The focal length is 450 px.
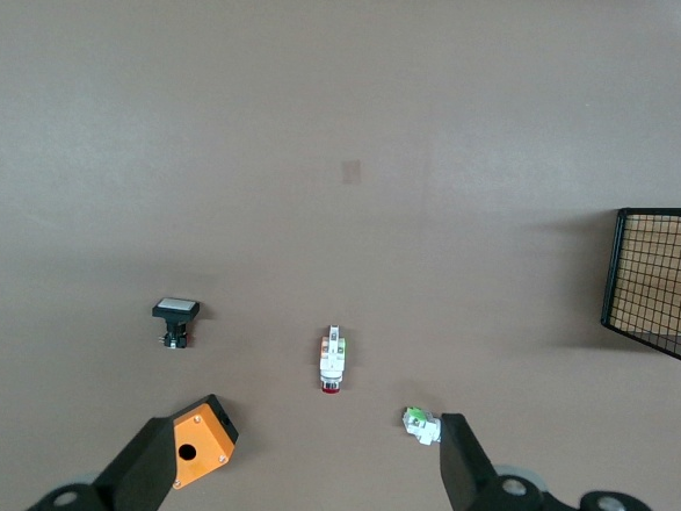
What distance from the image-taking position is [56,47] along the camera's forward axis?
0.545 meters

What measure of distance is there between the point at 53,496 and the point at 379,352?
514 millimetres

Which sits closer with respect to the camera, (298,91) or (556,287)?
(298,91)

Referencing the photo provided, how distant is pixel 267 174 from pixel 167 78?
169 mm

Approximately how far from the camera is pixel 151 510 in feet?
0.430

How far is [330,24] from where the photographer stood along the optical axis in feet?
1.794

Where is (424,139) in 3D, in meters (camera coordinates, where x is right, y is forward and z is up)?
(0.105, 0.565, 0.145)

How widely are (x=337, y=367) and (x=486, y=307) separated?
0.212 metres

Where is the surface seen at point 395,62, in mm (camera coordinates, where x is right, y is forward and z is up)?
(67, 553, 238)

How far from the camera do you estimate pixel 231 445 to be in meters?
0.564

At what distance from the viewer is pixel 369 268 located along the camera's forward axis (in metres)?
0.584

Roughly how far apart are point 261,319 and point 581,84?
0.505m

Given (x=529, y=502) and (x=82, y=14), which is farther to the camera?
(x=82, y=14)

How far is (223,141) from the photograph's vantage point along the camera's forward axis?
22.11 inches

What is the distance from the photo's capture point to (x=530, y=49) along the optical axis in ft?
1.819

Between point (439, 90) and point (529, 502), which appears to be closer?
point (529, 502)

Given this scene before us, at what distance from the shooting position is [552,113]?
56.4cm

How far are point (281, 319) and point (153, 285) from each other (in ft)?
0.563

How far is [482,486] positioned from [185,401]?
56.5 centimetres

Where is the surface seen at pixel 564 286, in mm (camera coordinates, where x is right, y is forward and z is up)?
(295, 591, -41)

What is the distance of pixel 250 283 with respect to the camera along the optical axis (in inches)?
22.99
